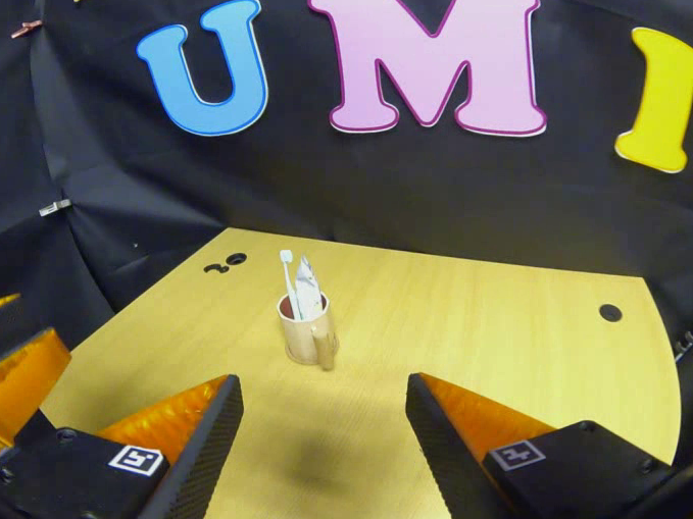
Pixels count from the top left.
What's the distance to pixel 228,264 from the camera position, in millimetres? About 790mm
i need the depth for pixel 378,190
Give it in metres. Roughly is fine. About 0.62m
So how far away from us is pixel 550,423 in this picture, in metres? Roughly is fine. About 0.34m
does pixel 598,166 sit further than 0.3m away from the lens Yes
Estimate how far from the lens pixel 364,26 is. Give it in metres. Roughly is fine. About 0.38m
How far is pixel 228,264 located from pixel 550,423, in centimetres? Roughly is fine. About 78cm
